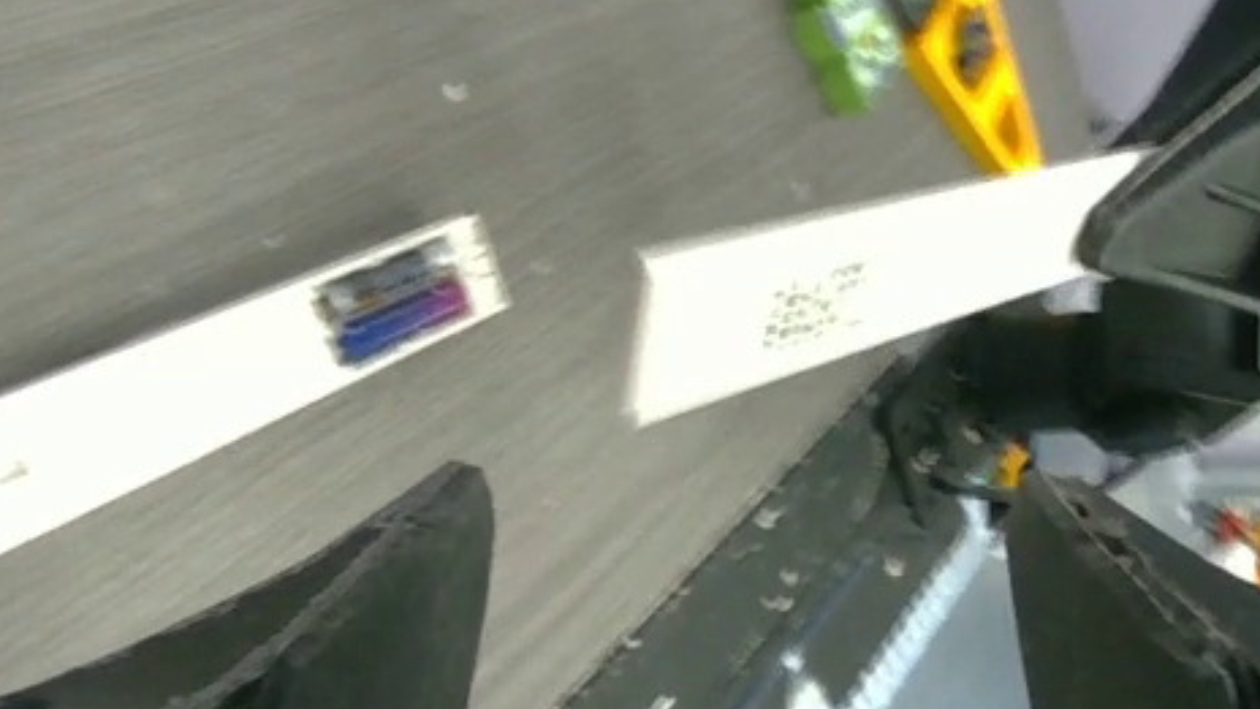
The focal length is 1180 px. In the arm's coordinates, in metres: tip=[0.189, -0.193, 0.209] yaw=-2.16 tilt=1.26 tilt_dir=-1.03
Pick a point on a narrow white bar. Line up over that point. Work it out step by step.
Narrow white bar: pixel (58, 444)
Spot straight below the gripper: (120, 500)
Error right in the image ≈ -0.014 m
Error up in the image ≈ 0.011 m
Image right, in the arm's axes = (cos(yaw), sin(yaw)) = (cos(-2.16), sin(-2.16)) = (-0.556, -0.831)
Image up, in the arm's axes = (-sin(yaw), cos(yaw)) = (0.831, -0.556)
Move = error right × image right + error up × image up = -0.014 × (-0.556, -0.831) + 0.011 × (0.831, -0.556) = (0.017, 0.006) m
Goal = tip + move = (0.189, -0.193) + (0.017, 0.006) = (0.206, -0.187) m
Length of the move = √(0.017² + 0.006²) = 0.018 m
Lined up already (within 0.02 m)? 0.018 < 0.02, so yes
